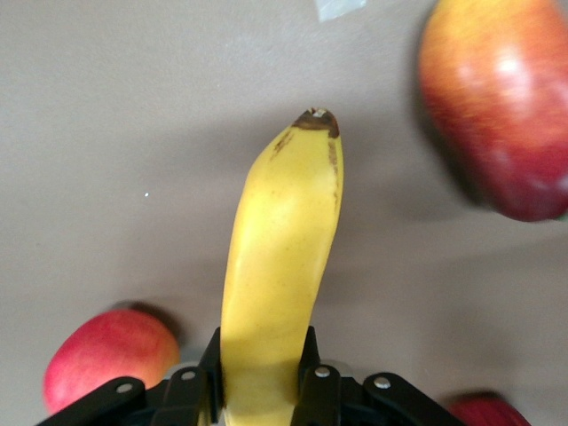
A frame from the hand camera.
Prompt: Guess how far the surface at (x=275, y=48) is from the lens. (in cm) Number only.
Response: 18.3

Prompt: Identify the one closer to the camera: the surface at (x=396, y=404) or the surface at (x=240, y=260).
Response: surface at (x=396, y=404)

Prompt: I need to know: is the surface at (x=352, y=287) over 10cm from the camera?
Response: yes

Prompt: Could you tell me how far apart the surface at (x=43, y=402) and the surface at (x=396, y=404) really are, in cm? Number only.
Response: 32.9

